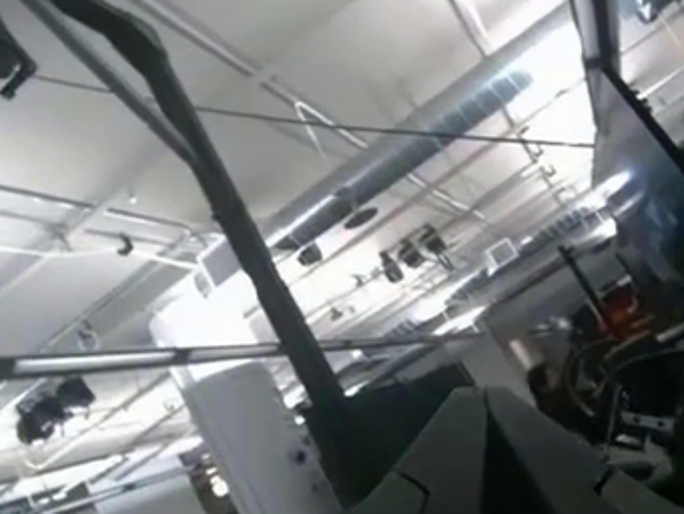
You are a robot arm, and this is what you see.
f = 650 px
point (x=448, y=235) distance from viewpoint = 465.0 cm.
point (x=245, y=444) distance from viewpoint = 417.9 cm.
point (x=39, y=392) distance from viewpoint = 411.7 cm.
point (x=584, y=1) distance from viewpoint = 246.0 cm.
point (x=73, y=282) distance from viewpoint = 365.5 cm.
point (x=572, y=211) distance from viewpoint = 455.5 cm.
